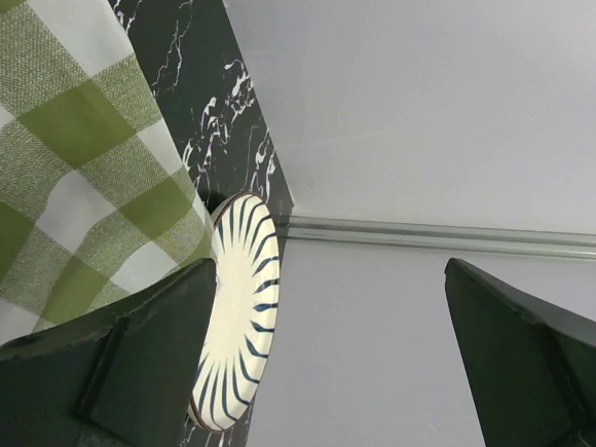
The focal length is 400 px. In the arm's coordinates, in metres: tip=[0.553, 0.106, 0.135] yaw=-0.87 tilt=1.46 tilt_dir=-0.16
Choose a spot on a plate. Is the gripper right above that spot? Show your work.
Plate: pixel (243, 318)
Spot straight below the gripper: (50, 256)
Gap right in the picture: about 0.209 m
Gap up in the picture: about -0.119 m
Picture right, in the arm's axes = (cos(yaw), sin(yaw)) = (cos(-0.87), sin(-0.87)) = (0.645, -0.764)
Picture up, in the arm's axes = (-sin(yaw), cos(yaw)) = (0.764, 0.645)
Move = gap right * picture right + gap up * picture up = 0.209 * (0.645, -0.764) + (-0.119) * (0.764, 0.645) = (0.044, -0.236) m
Target = tip + move = (0.553, 0.106) + (0.044, -0.236) = (0.597, -0.130) m
Distance to move = sqrt(0.044^2 + (-0.236)^2) = 0.240 m
Lined up (within 0.02 m)? 0.240 >= 0.02, so no
